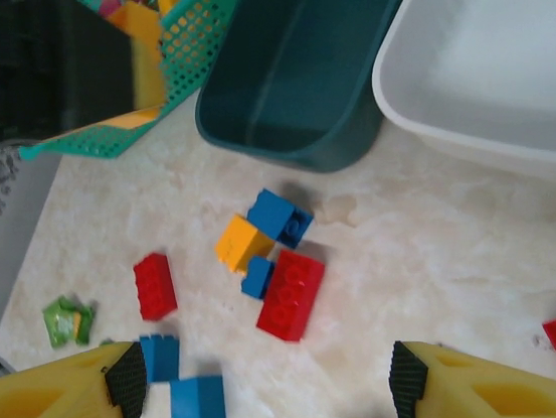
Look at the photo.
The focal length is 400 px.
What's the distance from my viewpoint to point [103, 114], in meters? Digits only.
0.175
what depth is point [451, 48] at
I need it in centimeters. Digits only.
30.4
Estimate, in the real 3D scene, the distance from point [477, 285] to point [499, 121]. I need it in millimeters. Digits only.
112
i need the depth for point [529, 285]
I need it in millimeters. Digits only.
237
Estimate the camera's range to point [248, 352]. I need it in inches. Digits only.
13.0
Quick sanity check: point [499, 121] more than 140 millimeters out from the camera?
Yes.
